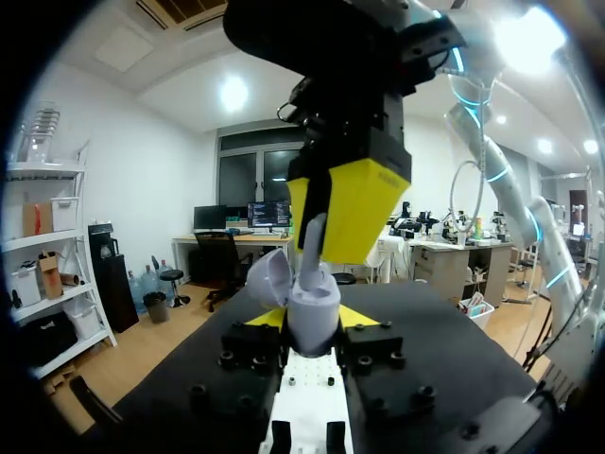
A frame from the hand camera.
Prompt: The surface at 210,244 is further than the small pale earbud at 311,239 by how much?
Response: approx. 1.70 m

Prompt: Could you work out the distance between the small pale earbud at 311,239 and the surface at 219,290?
Response: approx. 2.38 m

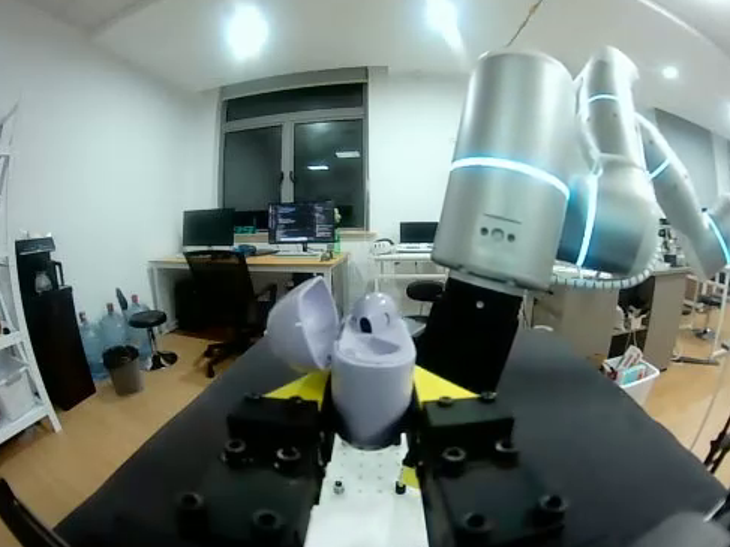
Prompt: The surface at 246,292 is further than the earbud case at 370,360 by how much?
Response: approx. 1.72 m

Prompt: Could you work out the distance between the surface at 520,279 and the earbud case at 370,360?
Response: approx. 0.14 m

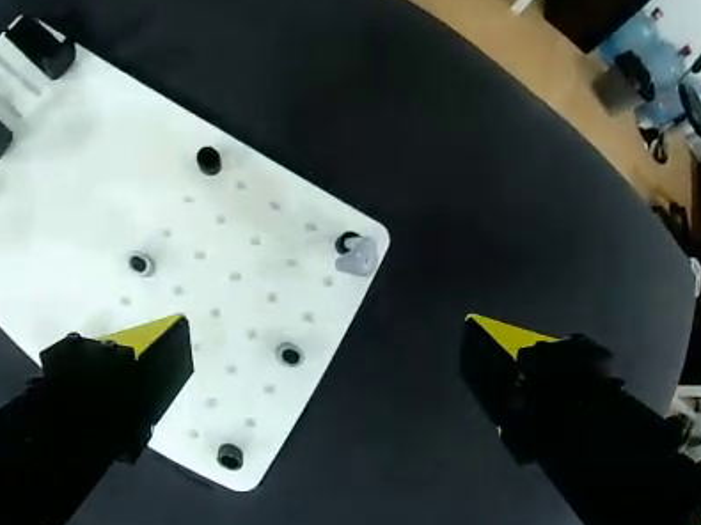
Prompt: Could you work out the distance between the pegs at 210,160 and the surface at 183,227?
Response: approx. 0.04 m

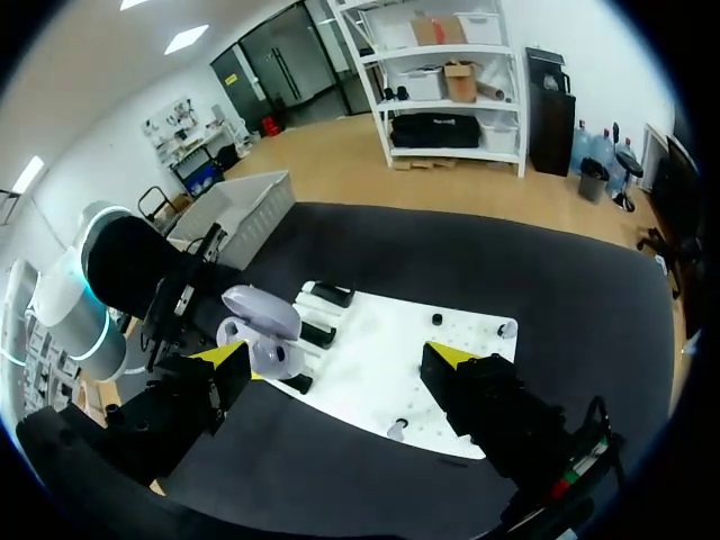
Prompt: Could you work out the distance between the surface at 306,439 and the case at 267,329?
Response: approx. 0.19 m

